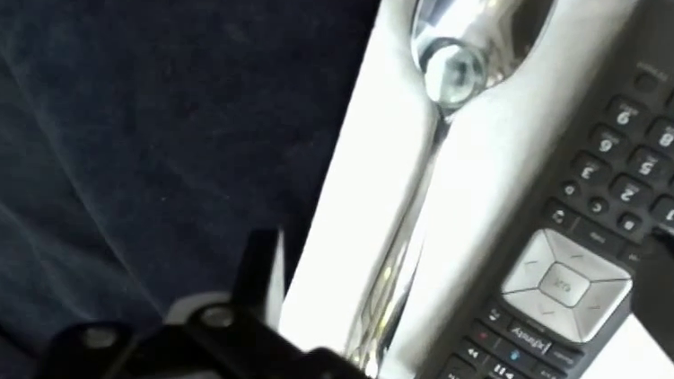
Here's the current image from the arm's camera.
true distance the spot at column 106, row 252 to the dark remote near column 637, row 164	21.1 cm
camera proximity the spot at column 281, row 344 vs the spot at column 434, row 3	the spot at column 281, row 344
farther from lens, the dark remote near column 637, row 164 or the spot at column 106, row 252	the spot at column 106, row 252
